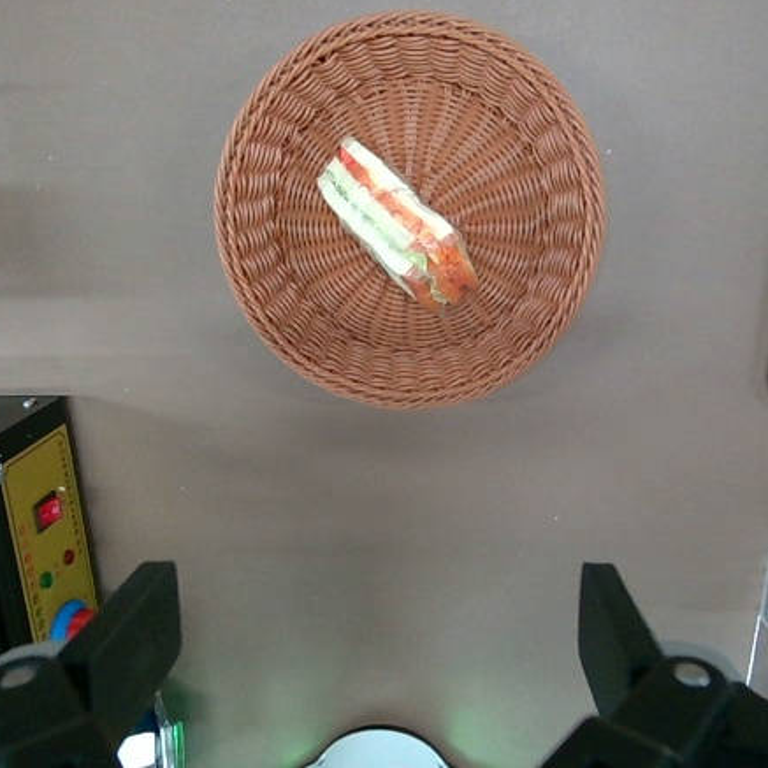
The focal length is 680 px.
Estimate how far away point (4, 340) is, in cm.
60.6
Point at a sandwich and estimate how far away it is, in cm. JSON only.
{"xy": [398, 229], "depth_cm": 45.7}
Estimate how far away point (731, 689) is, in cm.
10.2
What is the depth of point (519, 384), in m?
0.605
